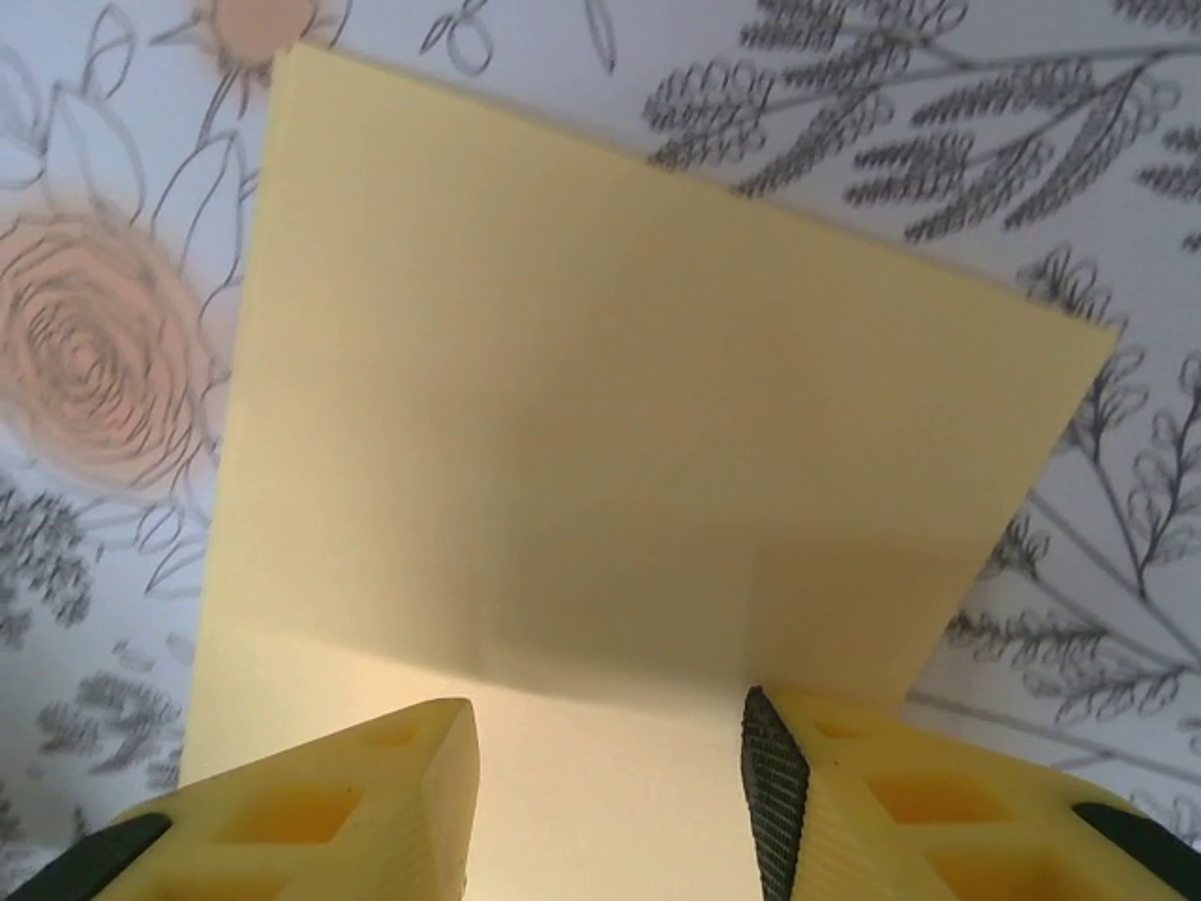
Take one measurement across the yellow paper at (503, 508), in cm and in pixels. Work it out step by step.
Actual size ~ 9.6 cm
Edge pixels: (230, 410), (922, 658)
Apparent size = sqrt((922 - 230)**2 + (658 - 410)**2) = 735 px
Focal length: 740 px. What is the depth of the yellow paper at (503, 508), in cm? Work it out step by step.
Distance = focal length * actual size / apparent size = 740 * 9.6 / 735 = 9.7 cm
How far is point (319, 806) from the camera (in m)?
0.070
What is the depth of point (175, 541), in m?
0.109
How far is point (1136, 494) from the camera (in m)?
0.078
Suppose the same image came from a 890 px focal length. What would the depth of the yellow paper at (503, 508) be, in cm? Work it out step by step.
Distance = focal length * actual size / apparent size = 890 * 9.6 / 735 = 11.6 cm
